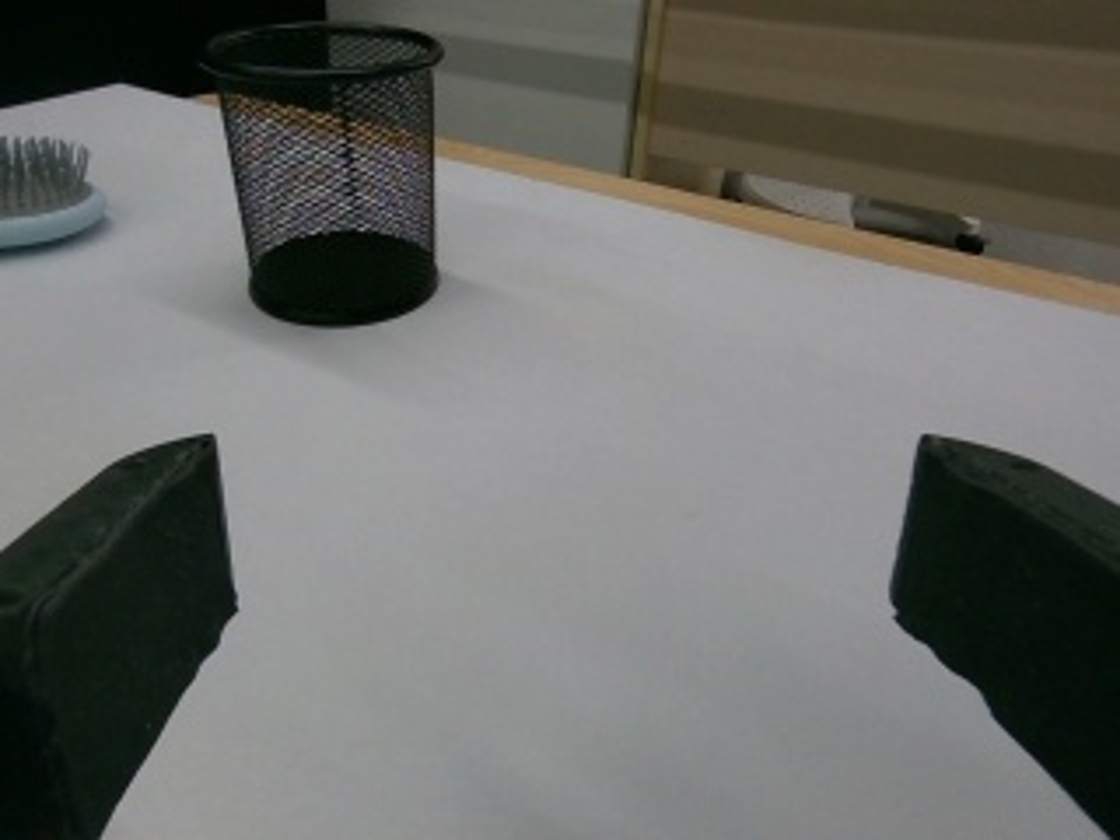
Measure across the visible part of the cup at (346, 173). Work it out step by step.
True span ≈ 7.6 cm
Opposite edges: (232, 173), (432, 173)
Apparent span = 432 - 232 = 200 px
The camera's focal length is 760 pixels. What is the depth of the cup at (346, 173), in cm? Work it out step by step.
Distance from the camera = focal length · true span / apparent span = 760 · 7.6 / 200 = 28.9 cm
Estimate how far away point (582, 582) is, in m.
0.20
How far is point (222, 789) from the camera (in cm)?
15.3
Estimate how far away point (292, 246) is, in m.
0.29
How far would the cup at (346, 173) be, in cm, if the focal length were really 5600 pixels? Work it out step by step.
Distance from the camera = focal length · true span / apparent span = 5600 · 7.6 / 200 = 212.8 cm
